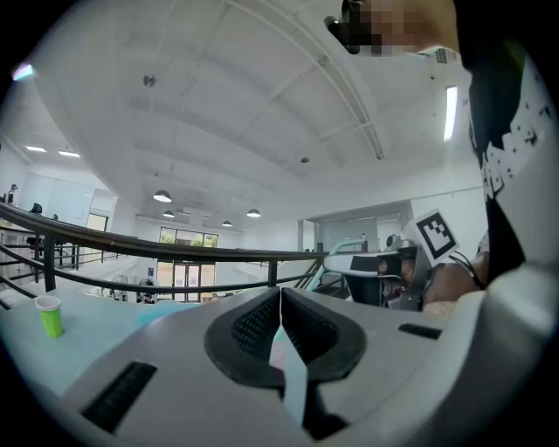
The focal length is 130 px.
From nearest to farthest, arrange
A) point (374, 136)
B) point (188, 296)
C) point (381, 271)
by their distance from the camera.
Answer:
point (381, 271) < point (374, 136) < point (188, 296)

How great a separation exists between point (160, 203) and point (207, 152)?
4258 millimetres

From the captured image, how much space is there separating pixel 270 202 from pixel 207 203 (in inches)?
134.37

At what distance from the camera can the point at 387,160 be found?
2.817 meters

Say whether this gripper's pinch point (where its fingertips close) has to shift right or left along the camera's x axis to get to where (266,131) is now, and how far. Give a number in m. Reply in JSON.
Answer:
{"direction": "left", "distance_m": 0.301}

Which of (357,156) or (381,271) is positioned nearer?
(381,271)

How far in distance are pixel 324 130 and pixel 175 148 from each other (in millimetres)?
4380

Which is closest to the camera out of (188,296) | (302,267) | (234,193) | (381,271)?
(381,271)

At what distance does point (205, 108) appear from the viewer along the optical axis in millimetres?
2188

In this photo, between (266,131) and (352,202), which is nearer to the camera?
(266,131)

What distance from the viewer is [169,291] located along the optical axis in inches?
20.81

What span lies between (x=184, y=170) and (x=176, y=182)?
76.9 centimetres

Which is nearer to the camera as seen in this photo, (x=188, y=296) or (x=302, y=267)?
(x=302, y=267)

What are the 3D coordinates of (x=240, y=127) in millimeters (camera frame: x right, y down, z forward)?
(-952, -2399, 2858)

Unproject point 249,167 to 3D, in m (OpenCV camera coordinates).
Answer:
(-1.042, -2.002, 4.493)

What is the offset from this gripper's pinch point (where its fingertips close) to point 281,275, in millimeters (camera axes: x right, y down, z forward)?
(68, 1198, 2912)

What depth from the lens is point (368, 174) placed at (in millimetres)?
3245

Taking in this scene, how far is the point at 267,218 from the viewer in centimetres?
652.8

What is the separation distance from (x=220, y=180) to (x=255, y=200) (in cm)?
215.7

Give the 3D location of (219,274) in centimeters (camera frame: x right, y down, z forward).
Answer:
(-370.7, 327.1, 766.7)

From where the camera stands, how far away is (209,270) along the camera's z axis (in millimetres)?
7845

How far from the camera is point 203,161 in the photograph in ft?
13.132

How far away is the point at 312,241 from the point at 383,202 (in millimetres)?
3519

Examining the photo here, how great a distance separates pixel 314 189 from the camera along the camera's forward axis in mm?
4653

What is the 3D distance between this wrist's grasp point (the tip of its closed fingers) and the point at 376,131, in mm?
3548

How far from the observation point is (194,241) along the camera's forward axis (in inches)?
249.71

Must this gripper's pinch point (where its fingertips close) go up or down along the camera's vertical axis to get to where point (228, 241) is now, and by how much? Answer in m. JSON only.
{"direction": "down", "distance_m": 0.985}
